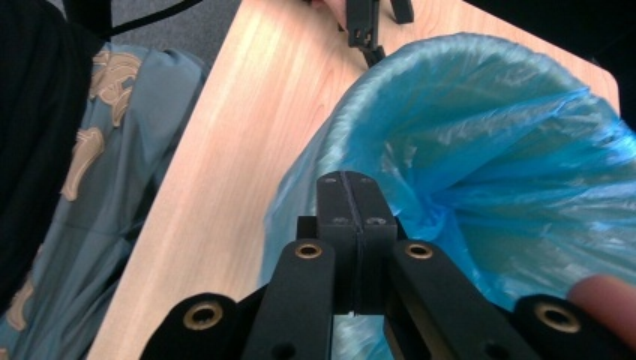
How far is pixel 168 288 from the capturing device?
28.3cm

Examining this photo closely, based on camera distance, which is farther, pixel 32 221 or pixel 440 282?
pixel 32 221

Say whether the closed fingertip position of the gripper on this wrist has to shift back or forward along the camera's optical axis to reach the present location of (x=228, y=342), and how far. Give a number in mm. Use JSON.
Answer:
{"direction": "back", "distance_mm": 60}

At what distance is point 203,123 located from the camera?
333 mm

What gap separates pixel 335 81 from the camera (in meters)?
0.389

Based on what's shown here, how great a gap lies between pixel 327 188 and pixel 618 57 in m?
1.642

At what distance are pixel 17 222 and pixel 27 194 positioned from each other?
26 mm

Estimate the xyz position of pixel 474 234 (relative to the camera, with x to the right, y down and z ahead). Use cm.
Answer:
(12.1, 4.3, 25.0)

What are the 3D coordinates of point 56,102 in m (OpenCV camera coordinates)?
(-0.258, -0.076, 0.320)

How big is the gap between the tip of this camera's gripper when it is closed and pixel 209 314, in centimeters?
6.3

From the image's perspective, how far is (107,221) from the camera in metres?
0.348

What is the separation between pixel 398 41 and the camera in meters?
0.433

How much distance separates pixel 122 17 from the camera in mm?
1073

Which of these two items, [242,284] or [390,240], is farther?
[242,284]

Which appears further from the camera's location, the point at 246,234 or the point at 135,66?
the point at 135,66

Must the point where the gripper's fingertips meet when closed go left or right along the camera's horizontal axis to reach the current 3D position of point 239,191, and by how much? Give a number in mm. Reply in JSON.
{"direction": "left", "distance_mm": 86}

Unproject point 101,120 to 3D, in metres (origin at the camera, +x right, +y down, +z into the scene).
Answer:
(-0.233, -0.064, 0.350)

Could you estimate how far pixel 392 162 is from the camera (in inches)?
10.03

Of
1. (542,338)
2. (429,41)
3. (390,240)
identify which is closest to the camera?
(542,338)

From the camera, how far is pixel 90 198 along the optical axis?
0.337 meters

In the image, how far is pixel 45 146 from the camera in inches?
12.05

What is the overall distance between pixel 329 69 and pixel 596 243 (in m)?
0.303

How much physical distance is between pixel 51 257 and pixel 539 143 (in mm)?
421

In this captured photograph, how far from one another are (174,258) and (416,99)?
241mm

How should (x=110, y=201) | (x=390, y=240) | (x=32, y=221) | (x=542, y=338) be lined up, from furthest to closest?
(x=110, y=201), (x=32, y=221), (x=390, y=240), (x=542, y=338)

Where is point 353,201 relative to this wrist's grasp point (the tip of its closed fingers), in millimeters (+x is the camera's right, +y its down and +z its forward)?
(2, 0, -18)

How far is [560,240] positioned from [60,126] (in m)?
0.431
